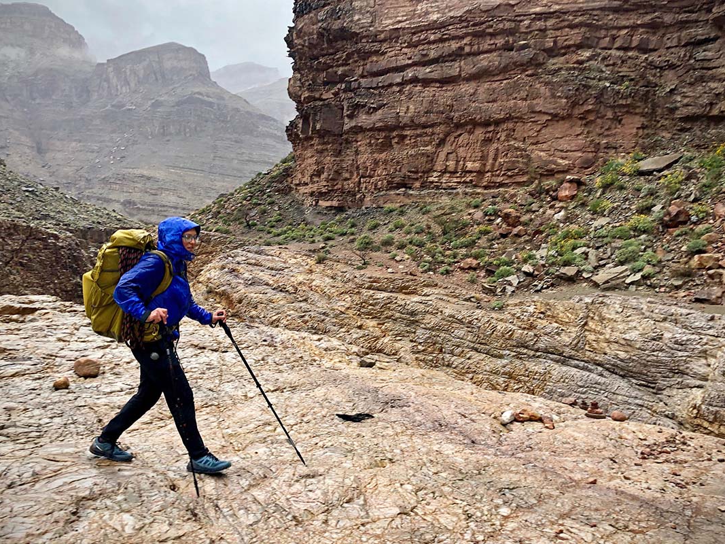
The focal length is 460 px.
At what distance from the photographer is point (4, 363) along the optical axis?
21.7 feet

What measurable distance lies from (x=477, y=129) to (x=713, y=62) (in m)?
7.07

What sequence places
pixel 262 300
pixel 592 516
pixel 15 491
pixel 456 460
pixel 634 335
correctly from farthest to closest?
1. pixel 262 300
2. pixel 634 335
3. pixel 456 460
4. pixel 592 516
5. pixel 15 491

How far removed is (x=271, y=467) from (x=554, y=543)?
2420mm

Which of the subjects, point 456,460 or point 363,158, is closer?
point 456,460

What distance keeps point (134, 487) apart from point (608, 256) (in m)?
10.6

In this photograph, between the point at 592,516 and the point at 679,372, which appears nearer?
the point at 592,516

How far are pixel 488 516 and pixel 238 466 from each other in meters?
2.21

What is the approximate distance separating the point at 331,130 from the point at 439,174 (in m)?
5.97

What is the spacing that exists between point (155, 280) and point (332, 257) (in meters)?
10.7

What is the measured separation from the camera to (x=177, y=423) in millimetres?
3637

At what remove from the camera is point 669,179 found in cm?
1187

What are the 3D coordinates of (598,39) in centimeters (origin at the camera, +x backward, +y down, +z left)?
(-1516, -775, -785)

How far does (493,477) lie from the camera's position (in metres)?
4.53

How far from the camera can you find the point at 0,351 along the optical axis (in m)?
7.01

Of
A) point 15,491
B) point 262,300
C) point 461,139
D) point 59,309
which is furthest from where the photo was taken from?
point 461,139

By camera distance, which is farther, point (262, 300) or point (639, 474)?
point (262, 300)

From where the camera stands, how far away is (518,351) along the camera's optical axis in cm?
927

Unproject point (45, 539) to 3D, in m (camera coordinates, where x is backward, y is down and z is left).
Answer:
(-2.64, 1.55, 1.84)

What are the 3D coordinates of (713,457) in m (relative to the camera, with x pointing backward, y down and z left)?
(-5.66, 2.31, -4.36)

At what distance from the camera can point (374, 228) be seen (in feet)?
55.6

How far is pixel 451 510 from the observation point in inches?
148

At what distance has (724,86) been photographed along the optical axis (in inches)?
527
